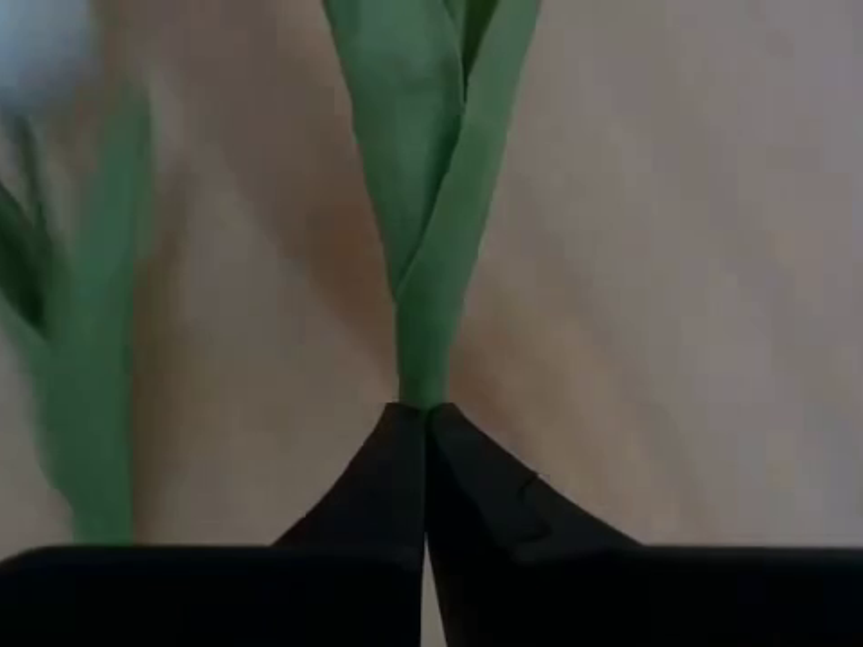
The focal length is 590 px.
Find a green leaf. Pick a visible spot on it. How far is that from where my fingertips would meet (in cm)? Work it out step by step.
Where the fingertips would meet: pixel (425, 426), depth ≈ 10.9 cm
Green leaf: pixel (85, 430), depth ≈ 13.4 cm
Forward = object depth − fingertip depth = 13.4 − 10.9 = 2.5 cm
Right of the fingertips ≈ -7.6 cm
Down from the fingertips ≈ 0.5 cm
Straight-line distance = √(forward² + right² + down²) = √(2.5² + (-7.6)² + 0.5²) = 8.0 cm
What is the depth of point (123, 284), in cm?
13.2
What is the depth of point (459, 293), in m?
0.127
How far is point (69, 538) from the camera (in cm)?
13.9
